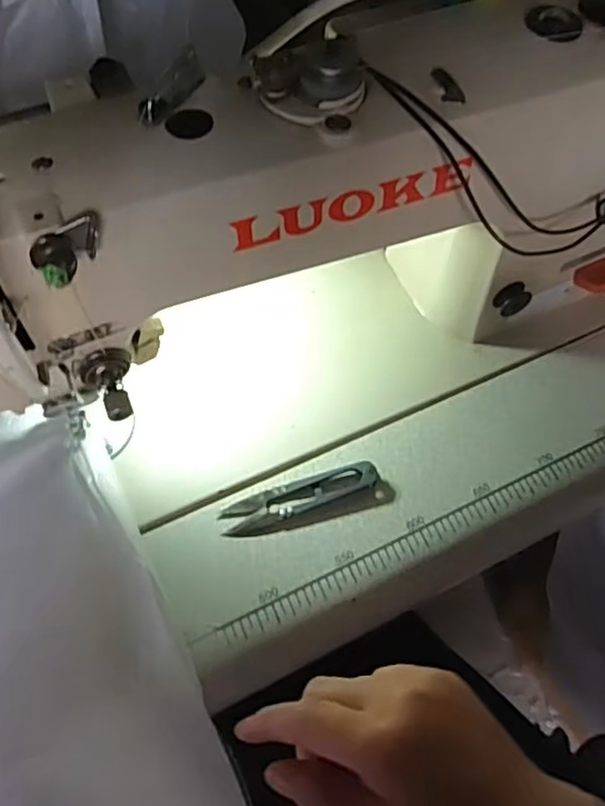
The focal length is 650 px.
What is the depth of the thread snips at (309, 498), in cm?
41.9
